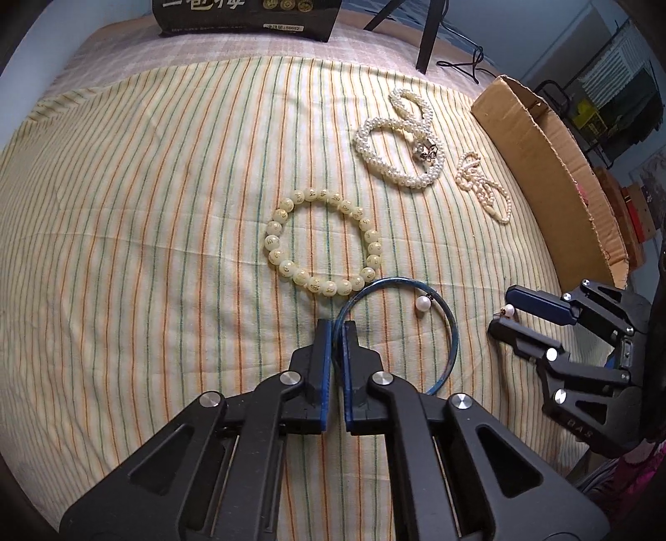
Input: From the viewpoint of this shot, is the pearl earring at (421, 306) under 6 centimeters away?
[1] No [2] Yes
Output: [1] No
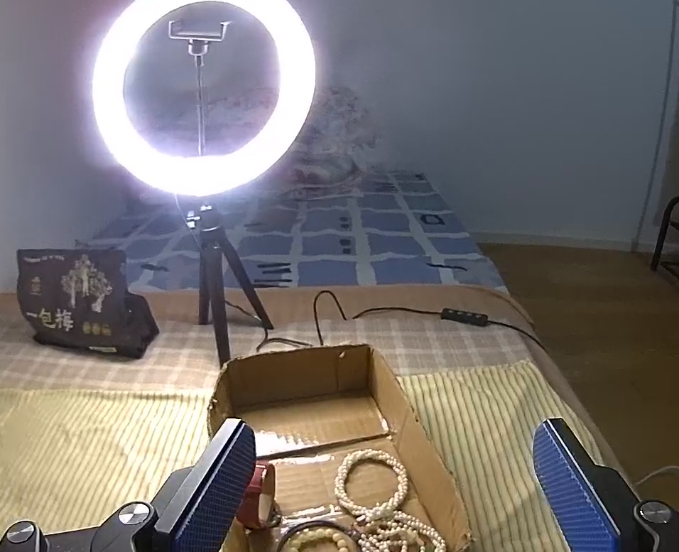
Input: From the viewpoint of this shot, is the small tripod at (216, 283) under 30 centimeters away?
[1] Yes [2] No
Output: [2] No
